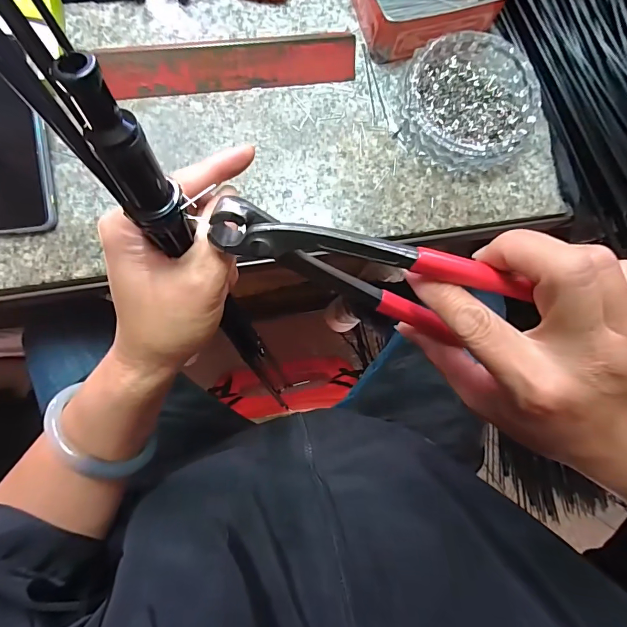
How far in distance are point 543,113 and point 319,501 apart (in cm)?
40.4

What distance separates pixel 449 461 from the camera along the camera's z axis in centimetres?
34.5

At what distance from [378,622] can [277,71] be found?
0.409 metres

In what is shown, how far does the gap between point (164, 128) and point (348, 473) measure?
34.4 cm

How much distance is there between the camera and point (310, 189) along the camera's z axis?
353mm

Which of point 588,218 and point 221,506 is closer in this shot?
point 221,506

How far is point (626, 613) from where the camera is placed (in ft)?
0.730

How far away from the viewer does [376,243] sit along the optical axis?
6.80 inches

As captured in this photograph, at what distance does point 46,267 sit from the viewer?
1.074ft

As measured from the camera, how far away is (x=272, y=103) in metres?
0.358

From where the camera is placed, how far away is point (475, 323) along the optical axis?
17.5 cm

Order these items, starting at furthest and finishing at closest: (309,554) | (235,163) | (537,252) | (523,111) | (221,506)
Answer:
1. (523,111)
2. (221,506)
3. (309,554)
4. (235,163)
5. (537,252)

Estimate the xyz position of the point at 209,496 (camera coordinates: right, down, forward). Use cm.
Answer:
(-7.5, 13.0, 28.7)

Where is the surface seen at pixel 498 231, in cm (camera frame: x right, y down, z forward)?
(17.4, -7.8, 37.6)

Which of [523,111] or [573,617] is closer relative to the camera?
[573,617]

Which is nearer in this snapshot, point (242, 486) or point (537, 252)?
point (537, 252)

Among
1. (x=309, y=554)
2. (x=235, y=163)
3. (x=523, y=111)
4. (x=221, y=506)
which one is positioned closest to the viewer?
(x=235, y=163)

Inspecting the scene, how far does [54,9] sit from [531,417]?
485 mm

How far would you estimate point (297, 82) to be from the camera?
36.2cm

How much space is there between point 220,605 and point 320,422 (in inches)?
8.89

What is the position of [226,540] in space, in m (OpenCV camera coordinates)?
(-0.052, 0.136, 0.243)

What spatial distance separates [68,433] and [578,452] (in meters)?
0.269

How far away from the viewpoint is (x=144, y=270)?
7.36 inches
